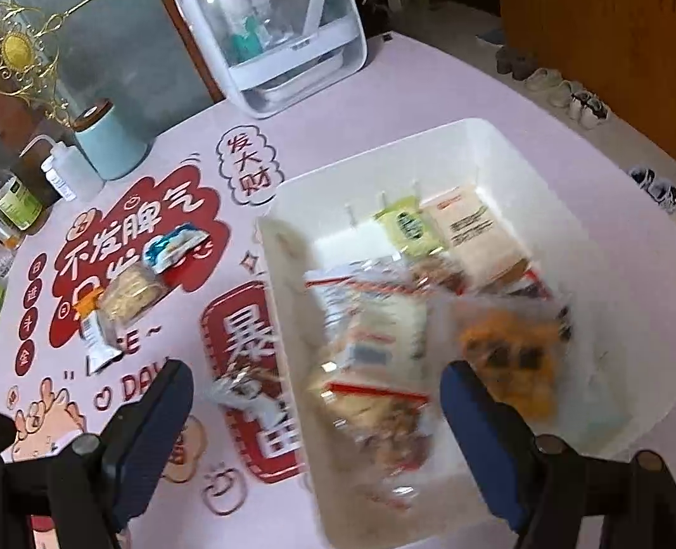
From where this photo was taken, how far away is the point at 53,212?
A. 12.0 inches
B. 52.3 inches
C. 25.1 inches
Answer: C. 25.1 inches
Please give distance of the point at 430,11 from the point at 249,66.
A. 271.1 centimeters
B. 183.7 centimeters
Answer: A. 271.1 centimeters
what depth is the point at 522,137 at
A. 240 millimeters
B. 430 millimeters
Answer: B. 430 millimeters
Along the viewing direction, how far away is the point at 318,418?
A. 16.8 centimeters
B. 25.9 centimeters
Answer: B. 25.9 centimeters
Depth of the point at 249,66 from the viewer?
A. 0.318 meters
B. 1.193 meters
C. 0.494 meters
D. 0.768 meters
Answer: C. 0.494 meters
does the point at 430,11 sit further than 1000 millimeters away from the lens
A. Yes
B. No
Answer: A. Yes
